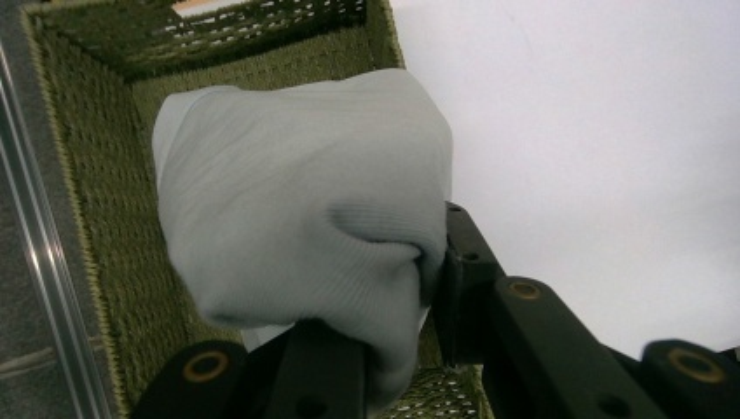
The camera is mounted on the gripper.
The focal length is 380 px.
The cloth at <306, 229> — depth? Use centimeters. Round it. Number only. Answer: 7
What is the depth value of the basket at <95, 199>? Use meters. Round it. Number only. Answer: 0.28
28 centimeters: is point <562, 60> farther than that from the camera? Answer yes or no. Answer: yes
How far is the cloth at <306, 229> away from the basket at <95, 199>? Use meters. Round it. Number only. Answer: 0.29
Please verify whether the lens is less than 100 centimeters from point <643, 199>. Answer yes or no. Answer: yes
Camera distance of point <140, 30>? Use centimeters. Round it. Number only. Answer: 32
